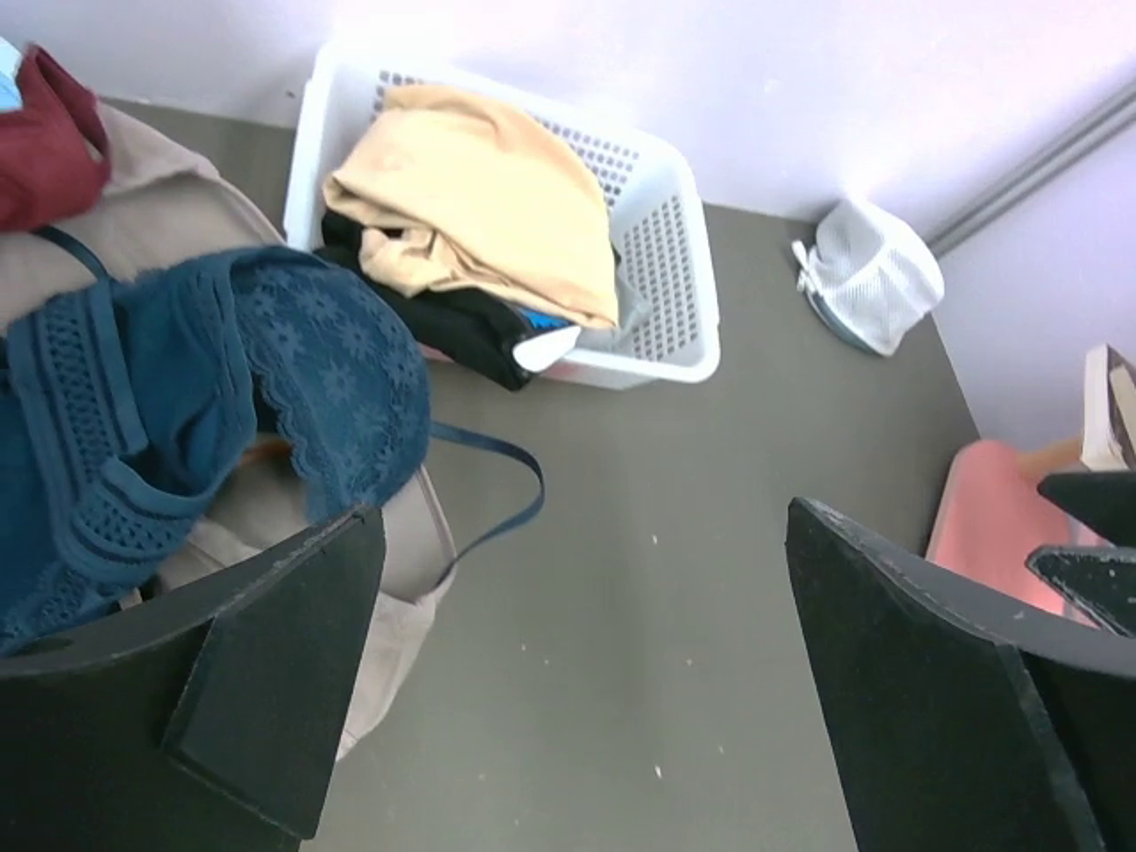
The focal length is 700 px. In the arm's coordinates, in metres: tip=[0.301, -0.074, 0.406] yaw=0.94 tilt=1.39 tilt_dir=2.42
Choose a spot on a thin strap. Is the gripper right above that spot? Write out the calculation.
Thin strap: at (48, 231)
Where the gripper would land: (424, 644)
Gap right in the picture ≈ -0.170 m
Gap up in the picture ≈ 0.145 m
Picture right, in the arm's axes = (cos(yaw), sin(yaw)) = (cos(0.94), sin(0.94)) = (0.590, 0.808)
Picture up, in the arm's axes = (-sin(yaw), cos(yaw)) = (-0.808, 0.590)
Move = gap right × picture right + gap up × picture up = -0.170 × (0.590, 0.808) + 0.145 × (-0.808, 0.590) = (-0.217, -0.052) m
Goal = tip + move = (0.301, -0.074) + (-0.217, -0.052) = (0.084, -0.126) m
Distance to move = √((-0.217)² + (-0.052)²) = 0.223 m
Lined up (within 0.02 m)? 0.223 ≥ 0.02, so no
